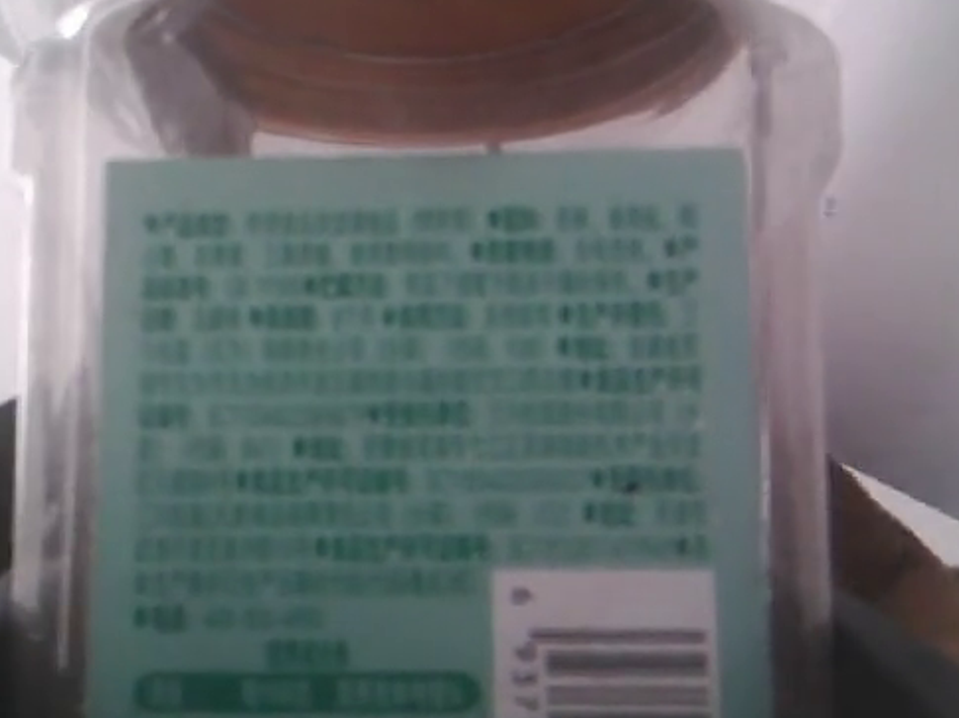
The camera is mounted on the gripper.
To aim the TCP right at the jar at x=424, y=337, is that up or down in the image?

Up

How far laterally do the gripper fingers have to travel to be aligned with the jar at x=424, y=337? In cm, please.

0.2 centimetres to the right

